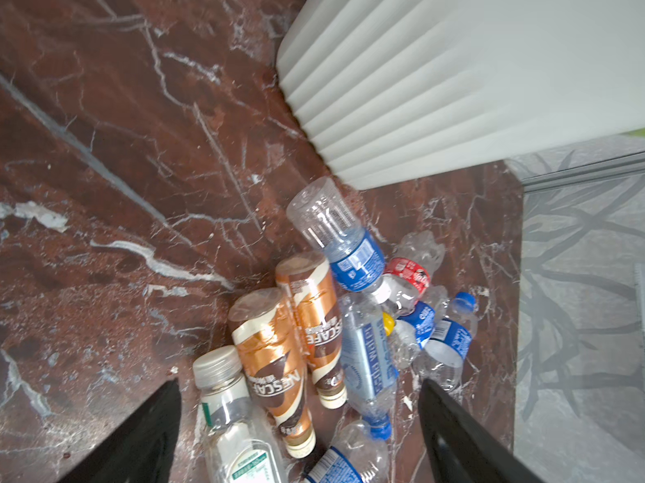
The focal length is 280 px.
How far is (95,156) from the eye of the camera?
0.699ft

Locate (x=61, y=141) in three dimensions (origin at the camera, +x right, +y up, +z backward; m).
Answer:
(-0.207, 0.074, -0.200)

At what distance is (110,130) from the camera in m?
0.221

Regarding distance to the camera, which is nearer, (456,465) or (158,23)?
(456,465)

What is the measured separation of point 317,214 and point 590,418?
0.763 metres

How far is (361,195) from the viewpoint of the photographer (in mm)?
411

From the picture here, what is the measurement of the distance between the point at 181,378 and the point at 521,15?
346 millimetres

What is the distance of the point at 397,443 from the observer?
0.417 meters

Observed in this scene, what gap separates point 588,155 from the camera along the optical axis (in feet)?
2.417

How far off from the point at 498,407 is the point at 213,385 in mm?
645

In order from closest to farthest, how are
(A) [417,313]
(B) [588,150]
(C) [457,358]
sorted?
(A) [417,313]
(C) [457,358]
(B) [588,150]

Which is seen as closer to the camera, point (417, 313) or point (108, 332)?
point (108, 332)

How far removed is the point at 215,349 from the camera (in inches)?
10.13

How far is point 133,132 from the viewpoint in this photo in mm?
232

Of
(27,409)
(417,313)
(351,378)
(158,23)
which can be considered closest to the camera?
(27,409)

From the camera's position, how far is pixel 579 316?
2.294 ft

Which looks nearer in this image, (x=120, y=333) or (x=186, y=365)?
(x=120, y=333)

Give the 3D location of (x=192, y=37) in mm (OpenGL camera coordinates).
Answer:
(-135, 197, -272)

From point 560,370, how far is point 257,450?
772 millimetres

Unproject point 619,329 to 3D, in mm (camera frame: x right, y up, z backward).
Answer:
(630, -176, -648)

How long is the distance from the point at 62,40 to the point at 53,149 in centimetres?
8.7

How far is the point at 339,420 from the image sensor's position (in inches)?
13.93

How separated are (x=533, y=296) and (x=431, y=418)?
0.861 metres
